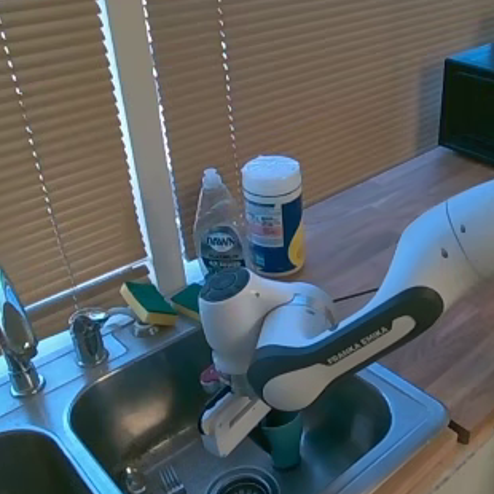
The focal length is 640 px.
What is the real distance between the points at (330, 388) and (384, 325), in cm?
11.1
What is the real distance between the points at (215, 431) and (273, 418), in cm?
13.8
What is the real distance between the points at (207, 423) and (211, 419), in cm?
0.8
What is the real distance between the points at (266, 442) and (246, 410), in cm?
10.9
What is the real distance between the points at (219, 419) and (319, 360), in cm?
22.2
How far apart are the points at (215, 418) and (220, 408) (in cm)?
1.5
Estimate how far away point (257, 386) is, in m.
0.777
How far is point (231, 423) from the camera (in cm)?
91.4
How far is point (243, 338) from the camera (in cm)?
84.3
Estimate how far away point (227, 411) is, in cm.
89.4
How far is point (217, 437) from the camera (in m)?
0.892
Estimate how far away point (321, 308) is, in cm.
84.1
